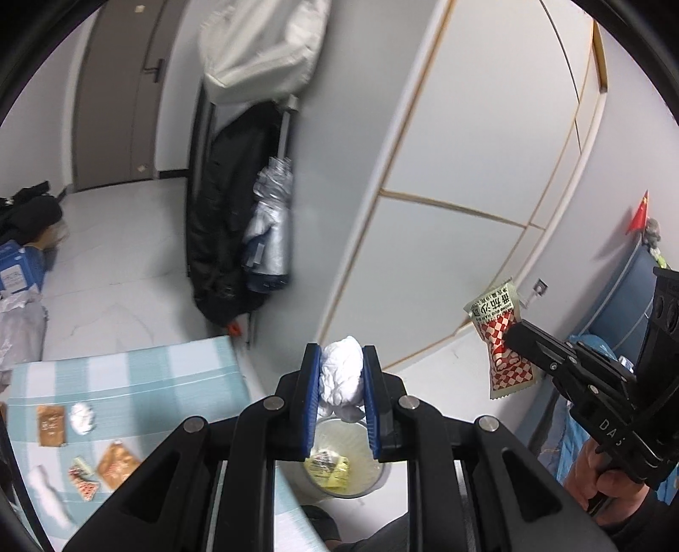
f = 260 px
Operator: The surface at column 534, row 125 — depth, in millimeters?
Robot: 377 millimeters.
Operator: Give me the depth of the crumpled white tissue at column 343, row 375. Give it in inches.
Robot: 4.1 inches.
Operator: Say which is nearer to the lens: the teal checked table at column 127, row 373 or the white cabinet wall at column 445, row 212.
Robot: The teal checked table.
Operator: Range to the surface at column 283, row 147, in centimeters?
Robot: 38.3 centimeters.
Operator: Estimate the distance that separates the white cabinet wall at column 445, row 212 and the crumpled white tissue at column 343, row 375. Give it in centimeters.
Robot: 39.2 centimeters.
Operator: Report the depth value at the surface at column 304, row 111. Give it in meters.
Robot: 0.360 meters.
